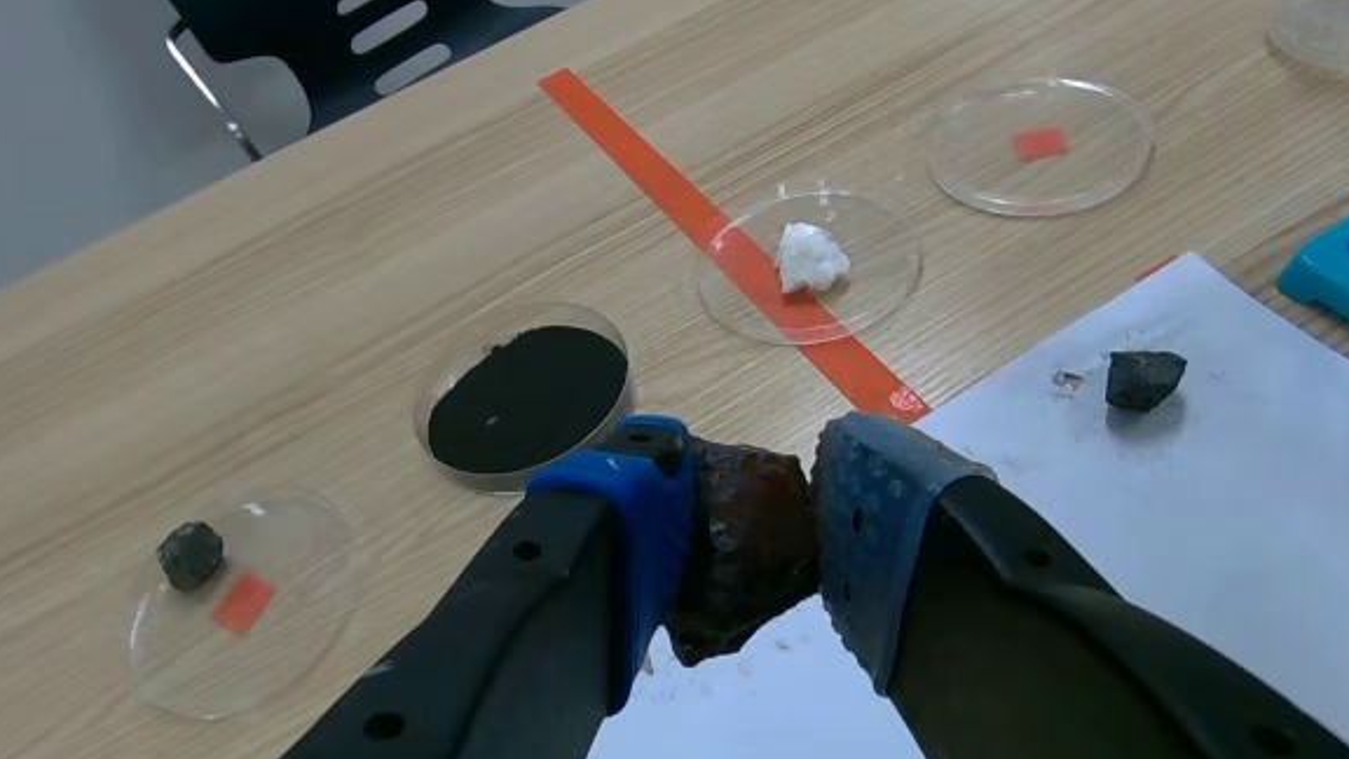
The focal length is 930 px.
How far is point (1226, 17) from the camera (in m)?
0.426
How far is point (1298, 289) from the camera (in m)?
0.316
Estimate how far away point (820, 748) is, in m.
0.263
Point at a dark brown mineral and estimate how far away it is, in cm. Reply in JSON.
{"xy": [738, 565], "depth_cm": 14.3}
